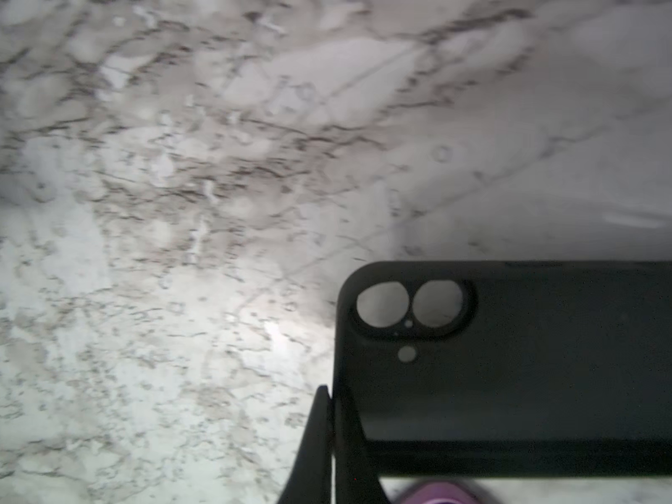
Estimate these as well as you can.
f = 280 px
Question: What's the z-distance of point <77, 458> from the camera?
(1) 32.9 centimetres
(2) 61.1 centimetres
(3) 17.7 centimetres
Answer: 3

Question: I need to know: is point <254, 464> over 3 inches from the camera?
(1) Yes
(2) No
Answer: 1

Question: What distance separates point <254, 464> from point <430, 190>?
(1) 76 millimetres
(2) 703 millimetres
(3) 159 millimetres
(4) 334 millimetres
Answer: 3

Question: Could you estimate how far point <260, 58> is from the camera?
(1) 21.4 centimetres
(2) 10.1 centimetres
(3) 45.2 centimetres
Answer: 2

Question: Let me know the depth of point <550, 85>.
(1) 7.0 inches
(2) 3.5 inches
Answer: 2

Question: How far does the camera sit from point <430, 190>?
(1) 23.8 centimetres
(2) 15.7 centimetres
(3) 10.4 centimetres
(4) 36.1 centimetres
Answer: 3

